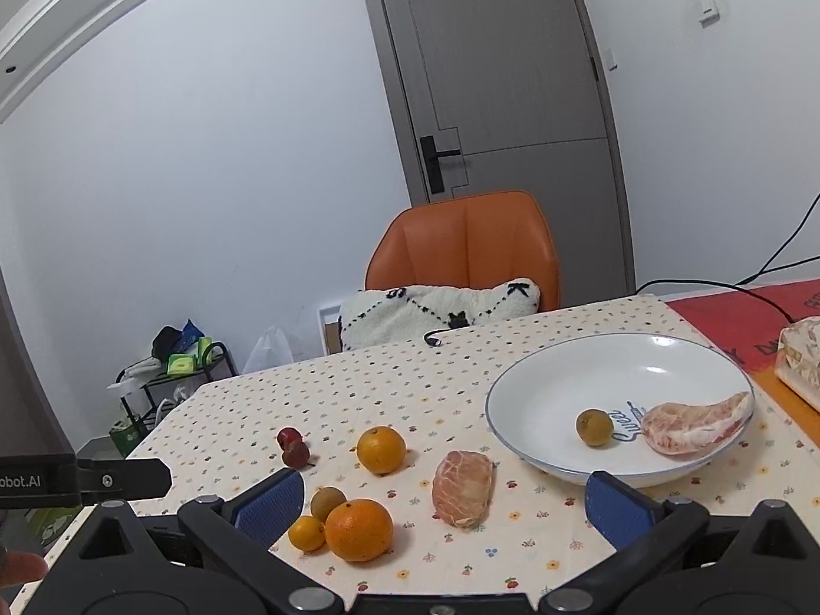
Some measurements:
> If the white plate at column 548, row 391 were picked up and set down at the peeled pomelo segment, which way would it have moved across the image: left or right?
right
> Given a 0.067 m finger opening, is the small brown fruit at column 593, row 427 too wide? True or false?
false
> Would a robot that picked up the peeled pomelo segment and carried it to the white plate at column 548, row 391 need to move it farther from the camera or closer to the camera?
farther
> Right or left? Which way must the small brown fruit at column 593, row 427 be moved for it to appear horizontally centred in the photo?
left
